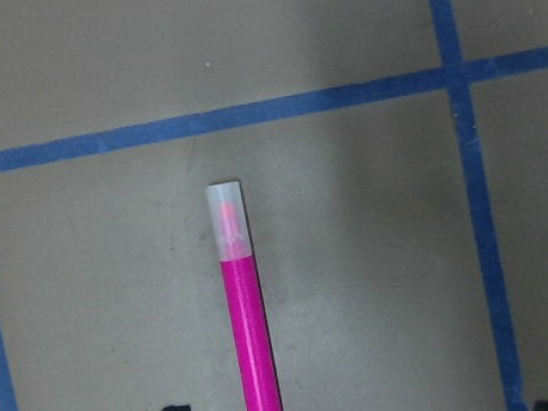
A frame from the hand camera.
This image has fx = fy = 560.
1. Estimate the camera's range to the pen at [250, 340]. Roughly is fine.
26 centimeters
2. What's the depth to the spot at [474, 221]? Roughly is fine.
25 centimeters
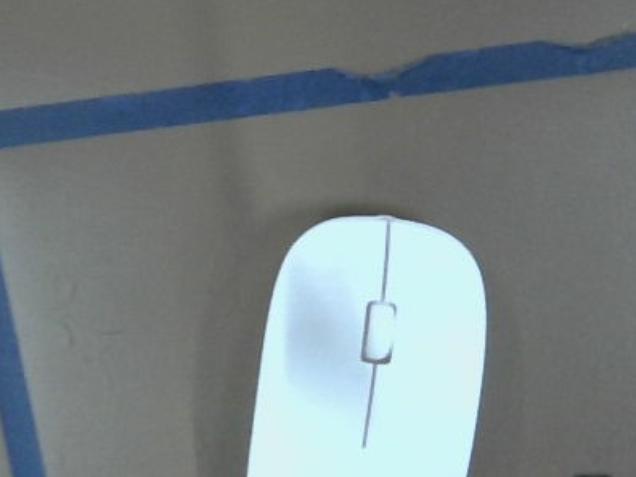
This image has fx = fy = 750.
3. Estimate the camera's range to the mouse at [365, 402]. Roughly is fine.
20 centimeters
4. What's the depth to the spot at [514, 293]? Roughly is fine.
21 centimeters
